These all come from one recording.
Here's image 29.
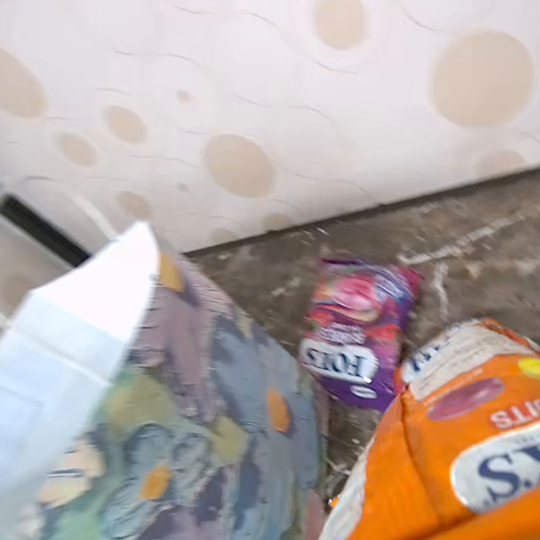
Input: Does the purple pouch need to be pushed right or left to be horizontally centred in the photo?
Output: left
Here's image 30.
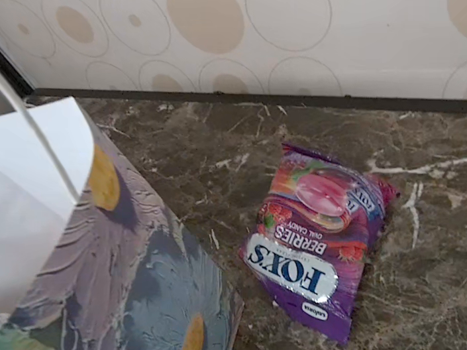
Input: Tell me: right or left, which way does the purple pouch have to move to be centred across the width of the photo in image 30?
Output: left
